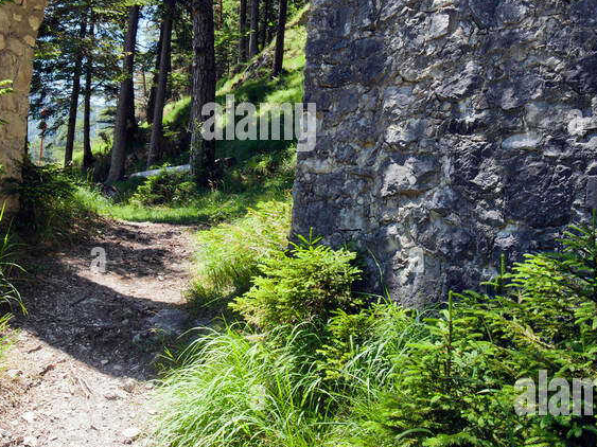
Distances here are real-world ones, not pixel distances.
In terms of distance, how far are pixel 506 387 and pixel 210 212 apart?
25.3 feet

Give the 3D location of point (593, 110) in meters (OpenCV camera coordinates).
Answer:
(1.62, -0.64, 3.32)

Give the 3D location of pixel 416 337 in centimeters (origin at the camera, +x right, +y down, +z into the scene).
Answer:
(66, 63, 348)

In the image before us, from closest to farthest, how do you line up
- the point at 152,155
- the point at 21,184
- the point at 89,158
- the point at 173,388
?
the point at 173,388 < the point at 21,184 < the point at 152,155 < the point at 89,158

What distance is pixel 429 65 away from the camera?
3.95 meters

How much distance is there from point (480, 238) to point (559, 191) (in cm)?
52

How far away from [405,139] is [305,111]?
0.91m

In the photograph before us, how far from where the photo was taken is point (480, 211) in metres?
3.68

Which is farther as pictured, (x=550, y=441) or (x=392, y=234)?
(x=392, y=234)

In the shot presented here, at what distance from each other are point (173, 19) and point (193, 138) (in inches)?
136

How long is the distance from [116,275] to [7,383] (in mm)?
2414

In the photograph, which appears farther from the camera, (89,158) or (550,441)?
(89,158)

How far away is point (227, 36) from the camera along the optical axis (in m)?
21.9

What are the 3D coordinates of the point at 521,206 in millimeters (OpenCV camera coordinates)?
(1287, -121, 3525)

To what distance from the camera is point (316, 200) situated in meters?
4.57

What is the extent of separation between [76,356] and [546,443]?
3.41m

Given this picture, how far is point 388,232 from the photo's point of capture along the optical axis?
412 centimetres

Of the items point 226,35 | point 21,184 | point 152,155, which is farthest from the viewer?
point 226,35

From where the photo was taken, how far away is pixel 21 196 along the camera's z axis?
20.3 feet

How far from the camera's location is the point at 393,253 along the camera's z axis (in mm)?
4067

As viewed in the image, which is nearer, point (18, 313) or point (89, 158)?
point (18, 313)

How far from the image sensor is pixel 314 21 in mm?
4578

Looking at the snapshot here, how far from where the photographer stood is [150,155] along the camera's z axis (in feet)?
48.6
